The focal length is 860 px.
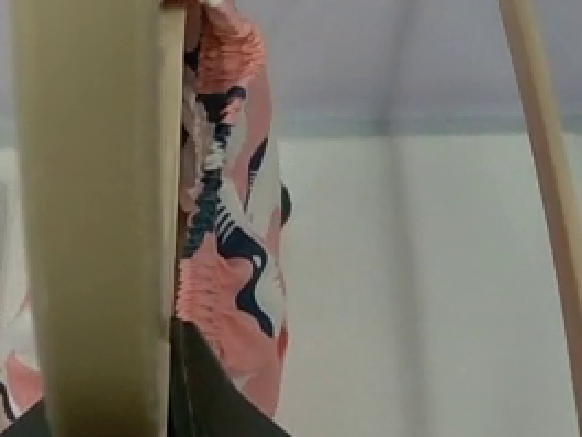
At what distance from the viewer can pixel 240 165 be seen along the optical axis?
19.3 cm

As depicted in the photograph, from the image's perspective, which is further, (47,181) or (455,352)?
(455,352)

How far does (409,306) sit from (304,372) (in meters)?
0.092

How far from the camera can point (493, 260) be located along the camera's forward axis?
65.9 cm

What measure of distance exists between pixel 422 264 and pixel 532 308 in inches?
3.19

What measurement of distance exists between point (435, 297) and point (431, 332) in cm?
2.8

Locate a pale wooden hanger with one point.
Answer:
[86, 130]

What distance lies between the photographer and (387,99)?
70.1cm

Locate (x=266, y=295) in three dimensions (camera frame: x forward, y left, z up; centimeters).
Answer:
(19.9, 0.6, -1.8)

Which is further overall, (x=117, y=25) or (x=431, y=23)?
(x=431, y=23)

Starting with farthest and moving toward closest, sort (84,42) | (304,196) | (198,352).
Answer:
(304,196)
(198,352)
(84,42)

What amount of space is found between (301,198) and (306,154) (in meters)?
0.041

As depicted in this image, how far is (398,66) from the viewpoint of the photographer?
2.187ft

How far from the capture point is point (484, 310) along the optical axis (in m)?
0.639

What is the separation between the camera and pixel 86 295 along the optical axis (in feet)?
0.204

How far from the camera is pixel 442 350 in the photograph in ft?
2.037

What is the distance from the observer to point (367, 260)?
65.2 centimetres

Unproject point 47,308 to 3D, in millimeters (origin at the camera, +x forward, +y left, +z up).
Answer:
(62, 18, -7)
